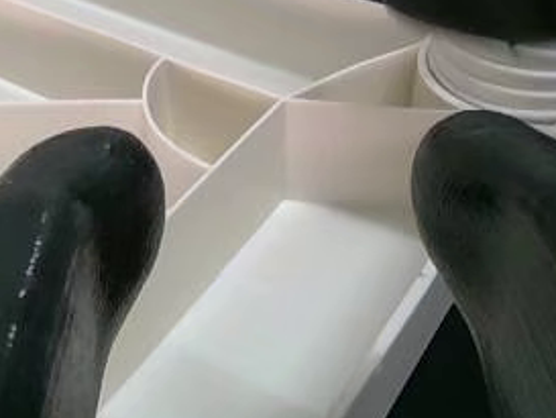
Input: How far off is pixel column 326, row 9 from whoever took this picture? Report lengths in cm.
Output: 21.1 centimetres
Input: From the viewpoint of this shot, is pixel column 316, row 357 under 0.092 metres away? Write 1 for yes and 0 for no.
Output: 0
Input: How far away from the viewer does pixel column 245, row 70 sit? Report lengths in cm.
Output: 22.8 centimetres
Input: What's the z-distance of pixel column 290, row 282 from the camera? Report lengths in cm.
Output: 17.1 centimetres
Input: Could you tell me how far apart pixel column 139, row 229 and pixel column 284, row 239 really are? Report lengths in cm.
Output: 9.1 centimetres
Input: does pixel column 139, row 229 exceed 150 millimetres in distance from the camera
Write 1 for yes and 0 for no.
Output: 0
